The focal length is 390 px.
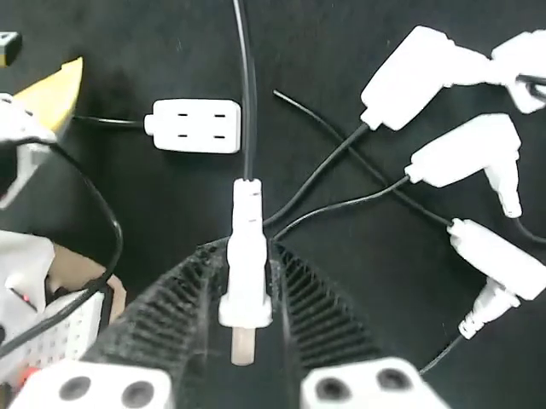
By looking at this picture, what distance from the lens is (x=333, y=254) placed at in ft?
0.83

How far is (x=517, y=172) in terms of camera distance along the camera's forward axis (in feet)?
0.73

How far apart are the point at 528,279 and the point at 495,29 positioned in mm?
144

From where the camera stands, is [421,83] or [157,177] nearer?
[421,83]

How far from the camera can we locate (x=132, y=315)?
9.5 cm

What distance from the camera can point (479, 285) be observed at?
24.9 centimetres

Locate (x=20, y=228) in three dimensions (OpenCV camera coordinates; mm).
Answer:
(-170, 20, 267)

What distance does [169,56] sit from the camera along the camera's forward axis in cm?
24.2

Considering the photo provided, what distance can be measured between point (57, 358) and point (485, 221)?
0.918 ft

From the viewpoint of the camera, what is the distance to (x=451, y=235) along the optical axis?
236 millimetres

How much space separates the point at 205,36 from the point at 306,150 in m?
0.09

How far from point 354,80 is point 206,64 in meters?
0.09

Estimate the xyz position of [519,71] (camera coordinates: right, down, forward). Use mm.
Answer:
(134, -68, 207)

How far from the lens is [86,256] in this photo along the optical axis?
0.873 feet

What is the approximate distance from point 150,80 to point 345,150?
0.427ft

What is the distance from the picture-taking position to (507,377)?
0.842 feet

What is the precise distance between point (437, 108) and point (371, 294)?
12.4 cm

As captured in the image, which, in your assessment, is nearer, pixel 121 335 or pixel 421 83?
pixel 121 335

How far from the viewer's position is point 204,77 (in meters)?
0.24

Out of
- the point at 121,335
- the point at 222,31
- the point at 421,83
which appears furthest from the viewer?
the point at 222,31

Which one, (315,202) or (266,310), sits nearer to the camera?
(266,310)

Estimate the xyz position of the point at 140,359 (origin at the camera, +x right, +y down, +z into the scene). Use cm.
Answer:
(-2.7, 3.4, 8.2)

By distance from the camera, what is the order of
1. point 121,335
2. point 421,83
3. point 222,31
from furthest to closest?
point 222,31, point 421,83, point 121,335
